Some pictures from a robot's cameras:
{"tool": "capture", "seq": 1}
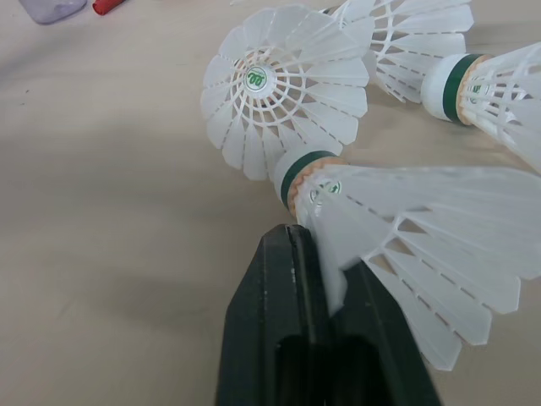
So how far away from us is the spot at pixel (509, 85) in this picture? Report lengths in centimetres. Close to 11.1 cm.
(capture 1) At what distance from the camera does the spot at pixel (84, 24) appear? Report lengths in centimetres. Approximately 36.4 cm.
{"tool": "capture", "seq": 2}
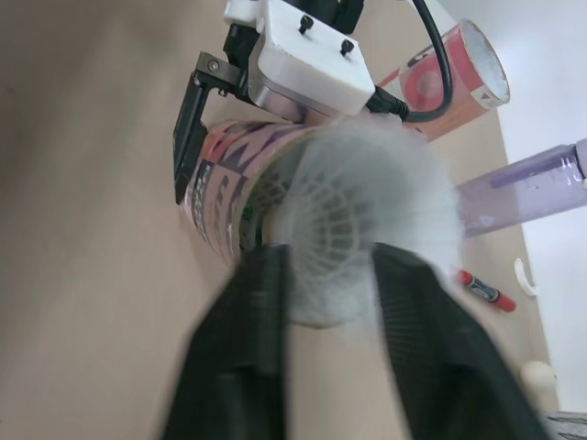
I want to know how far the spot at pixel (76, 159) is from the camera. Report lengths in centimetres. About 20.0 cm from the camera.
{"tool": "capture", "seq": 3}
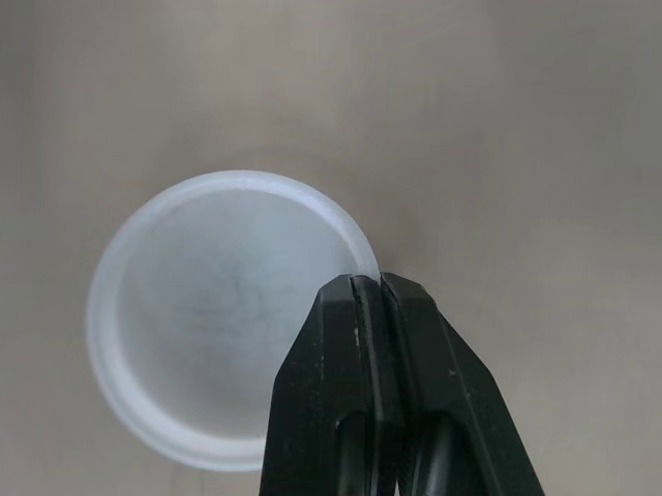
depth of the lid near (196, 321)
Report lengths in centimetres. It's 10.6 cm away.
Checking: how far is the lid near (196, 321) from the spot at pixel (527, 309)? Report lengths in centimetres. My estimate is 8.5 cm.
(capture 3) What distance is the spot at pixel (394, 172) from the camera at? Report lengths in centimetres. 10.4 cm.
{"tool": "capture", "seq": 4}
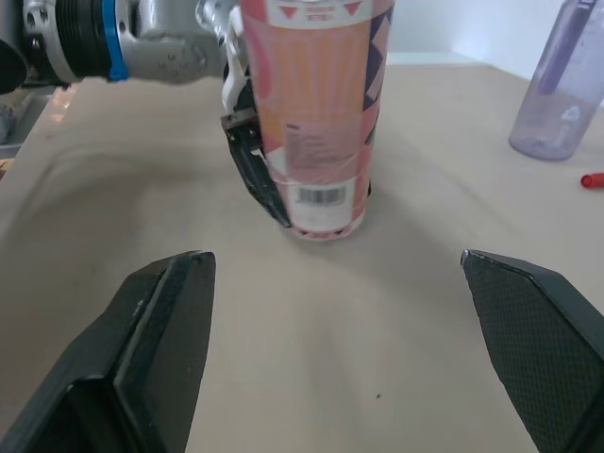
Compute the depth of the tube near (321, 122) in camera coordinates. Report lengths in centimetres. Roughly 17.7 cm.
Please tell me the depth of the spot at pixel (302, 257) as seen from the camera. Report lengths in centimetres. The depth is 24.1 cm.
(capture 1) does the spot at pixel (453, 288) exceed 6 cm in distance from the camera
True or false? True.
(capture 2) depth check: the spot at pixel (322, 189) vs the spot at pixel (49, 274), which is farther It would be the spot at pixel (49, 274).
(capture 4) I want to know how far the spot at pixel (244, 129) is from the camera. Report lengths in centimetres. Maybe 25.1 cm.
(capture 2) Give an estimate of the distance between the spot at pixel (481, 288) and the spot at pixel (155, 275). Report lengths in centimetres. 38.0 cm or so.
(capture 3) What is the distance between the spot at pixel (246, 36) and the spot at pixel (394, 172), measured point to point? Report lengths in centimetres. I'd say 5.4 cm.
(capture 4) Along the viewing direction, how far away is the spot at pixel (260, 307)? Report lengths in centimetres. Its depth is about 20.5 cm.
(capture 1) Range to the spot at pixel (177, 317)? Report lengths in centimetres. The camera is 10.2 cm from the spot at pixel (177, 317).
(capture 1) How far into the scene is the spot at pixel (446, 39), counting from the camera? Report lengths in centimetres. Close to 14.8 cm.
